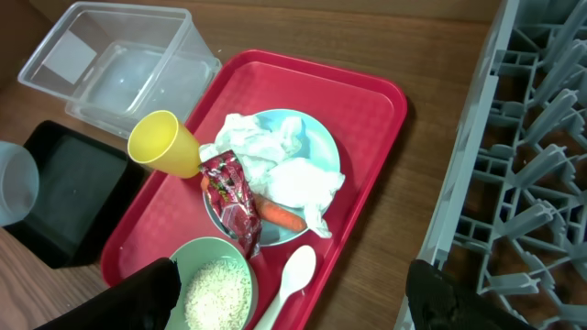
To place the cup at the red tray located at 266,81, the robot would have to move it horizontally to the right in the image.
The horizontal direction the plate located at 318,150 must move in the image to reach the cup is left.
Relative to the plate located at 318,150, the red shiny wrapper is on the left in the image.
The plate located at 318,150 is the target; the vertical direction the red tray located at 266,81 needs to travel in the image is down.
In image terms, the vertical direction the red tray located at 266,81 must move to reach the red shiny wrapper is down.
